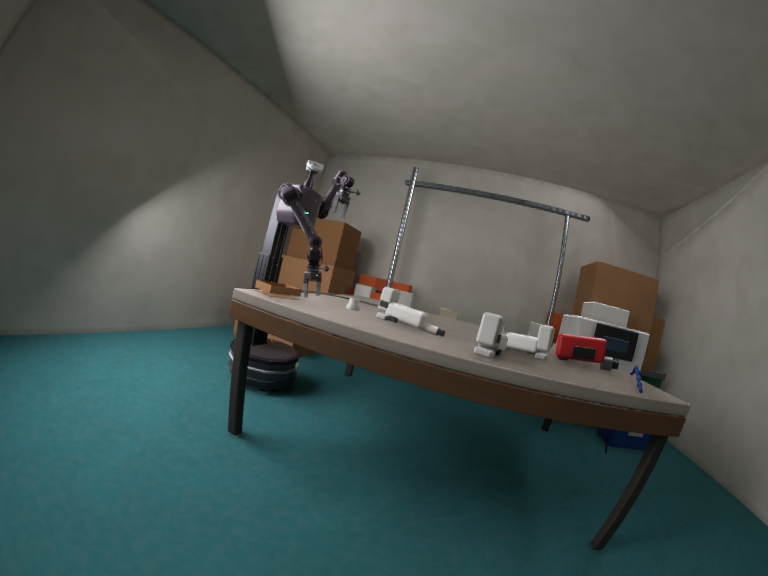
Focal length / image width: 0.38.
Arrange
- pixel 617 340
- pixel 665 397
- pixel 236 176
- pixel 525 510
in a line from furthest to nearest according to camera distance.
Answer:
pixel 236 176 > pixel 617 340 > pixel 525 510 > pixel 665 397

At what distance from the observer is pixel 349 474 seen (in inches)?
46.64

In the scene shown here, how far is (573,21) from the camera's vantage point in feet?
3.130

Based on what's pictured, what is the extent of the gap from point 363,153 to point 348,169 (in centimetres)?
33.5

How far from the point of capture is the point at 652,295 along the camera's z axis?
229.1cm

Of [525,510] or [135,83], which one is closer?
[525,510]

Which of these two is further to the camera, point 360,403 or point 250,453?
point 360,403

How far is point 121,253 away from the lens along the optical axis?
1704 mm

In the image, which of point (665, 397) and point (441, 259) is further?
point (441, 259)

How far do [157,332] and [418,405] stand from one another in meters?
2.423

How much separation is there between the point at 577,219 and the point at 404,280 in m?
2.447

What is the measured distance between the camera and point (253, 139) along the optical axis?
2764 millimetres

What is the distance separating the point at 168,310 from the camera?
2282 millimetres

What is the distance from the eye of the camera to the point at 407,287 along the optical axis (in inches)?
140.44

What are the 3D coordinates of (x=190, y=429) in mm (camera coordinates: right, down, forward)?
(-950, 695, 1109)

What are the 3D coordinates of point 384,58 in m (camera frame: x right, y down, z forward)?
(0.004, -1.854, 1.873)

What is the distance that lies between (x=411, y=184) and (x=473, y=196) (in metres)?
0.824

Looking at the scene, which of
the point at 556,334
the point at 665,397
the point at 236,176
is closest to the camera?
the point at 665,397

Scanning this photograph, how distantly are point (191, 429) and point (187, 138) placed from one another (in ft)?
7.804

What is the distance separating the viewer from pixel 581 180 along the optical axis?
2.871 m

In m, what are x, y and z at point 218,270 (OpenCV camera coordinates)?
(-1.783, -0.189, 2.824)

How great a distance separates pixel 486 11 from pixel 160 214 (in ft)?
9.532

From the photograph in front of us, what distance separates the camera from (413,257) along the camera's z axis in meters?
3.787
